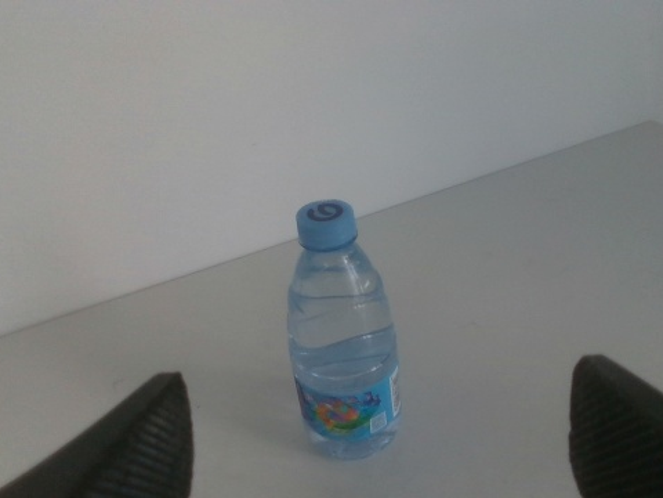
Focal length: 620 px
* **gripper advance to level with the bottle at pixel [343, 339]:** 208 millimetres
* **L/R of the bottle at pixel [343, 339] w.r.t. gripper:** left
